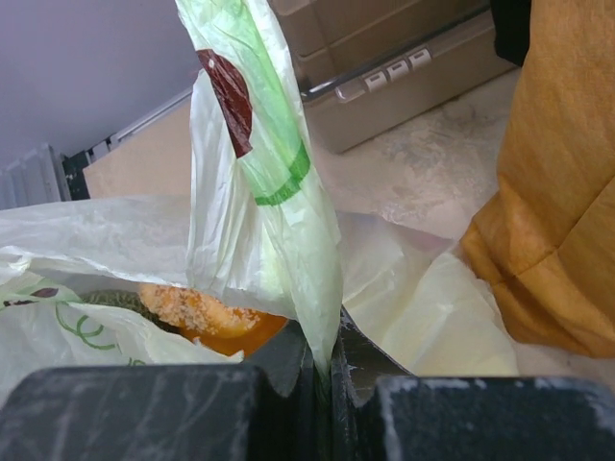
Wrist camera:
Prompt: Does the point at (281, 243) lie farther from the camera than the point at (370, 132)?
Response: Nope.

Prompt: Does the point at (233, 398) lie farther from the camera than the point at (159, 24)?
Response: Nope.

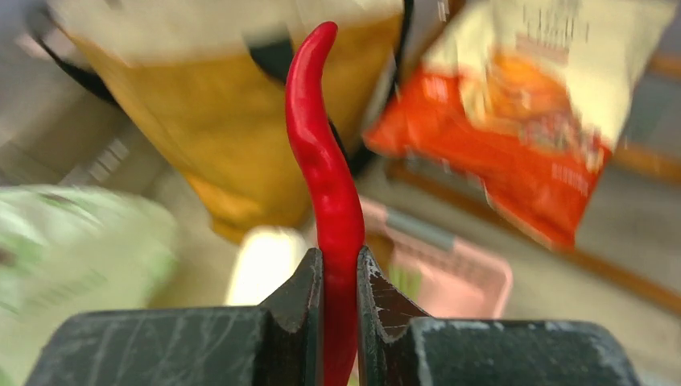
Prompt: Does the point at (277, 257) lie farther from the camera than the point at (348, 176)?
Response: Yep.

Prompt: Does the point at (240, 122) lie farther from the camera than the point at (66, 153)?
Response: Nope.

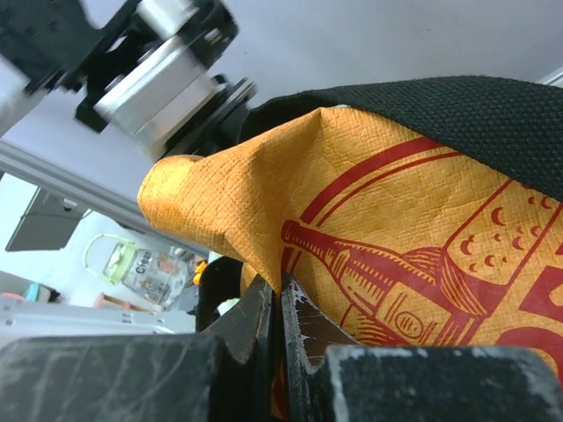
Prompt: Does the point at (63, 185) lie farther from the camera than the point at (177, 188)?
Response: Yep.

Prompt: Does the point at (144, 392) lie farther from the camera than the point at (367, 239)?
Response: Nope.

